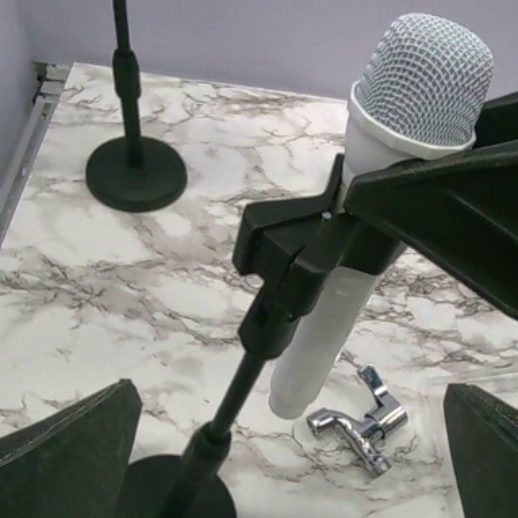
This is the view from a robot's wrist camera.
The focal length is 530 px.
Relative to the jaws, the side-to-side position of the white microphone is 39 mm right.
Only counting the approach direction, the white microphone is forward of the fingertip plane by 88 mm.
